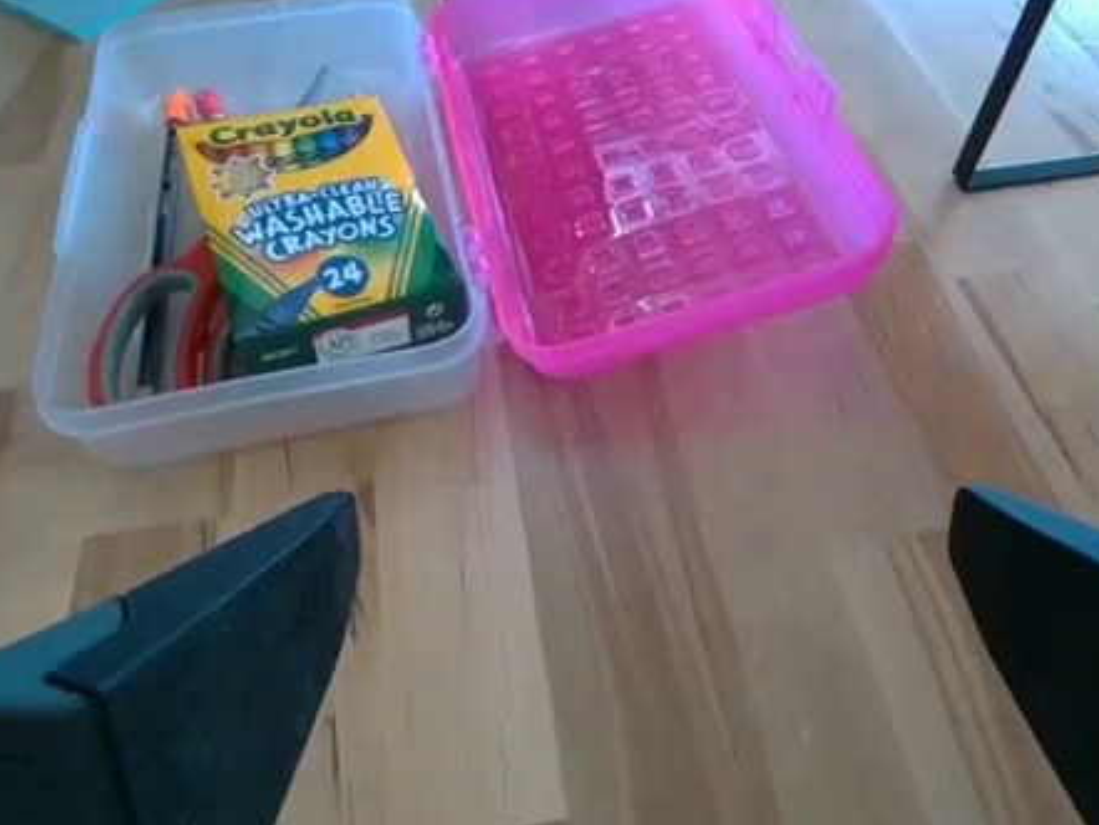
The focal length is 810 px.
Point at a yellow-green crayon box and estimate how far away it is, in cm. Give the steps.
Location: (334, 267)
Edge pixels: (215, 259), (424, 203)
Span in pixels = √((424 - 215)² + (259 - 203)²) = 216 px
Real span ≈ 6.8 cm
Depth = focal length × real span / span in pixels = 810 × 6.8 / 216 = 25.5 cm
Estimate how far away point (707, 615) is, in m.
0.23
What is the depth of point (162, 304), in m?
0.28
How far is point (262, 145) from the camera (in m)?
0.28
